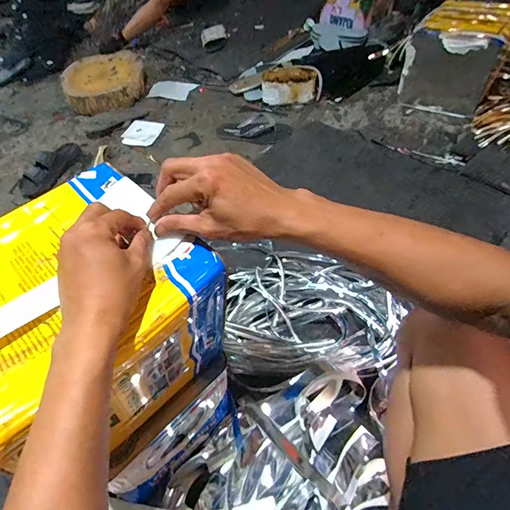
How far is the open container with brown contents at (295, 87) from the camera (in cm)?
138.6
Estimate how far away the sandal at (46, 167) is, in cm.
127.1
